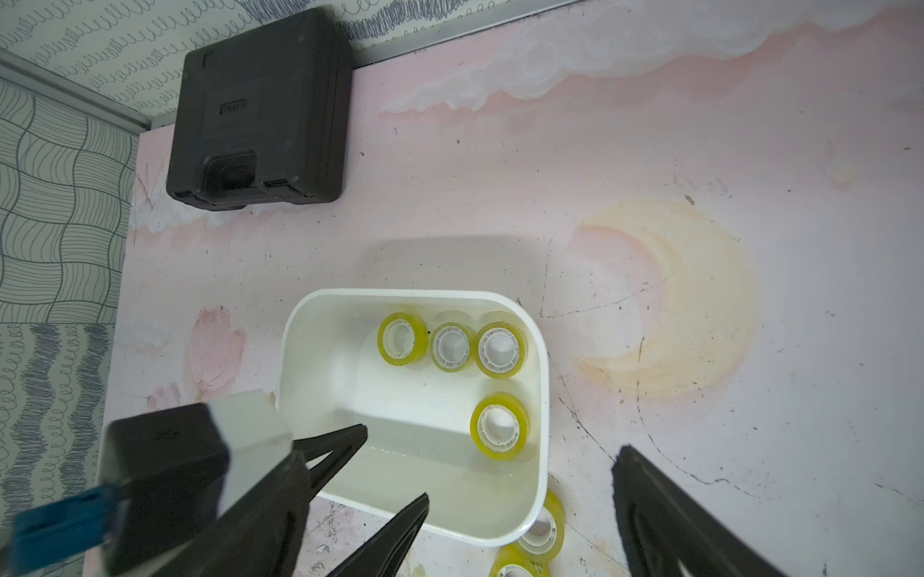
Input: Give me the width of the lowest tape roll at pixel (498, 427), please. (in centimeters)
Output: Roughly 4.9 cm
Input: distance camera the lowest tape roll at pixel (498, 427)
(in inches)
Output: Roughly 11.4 in
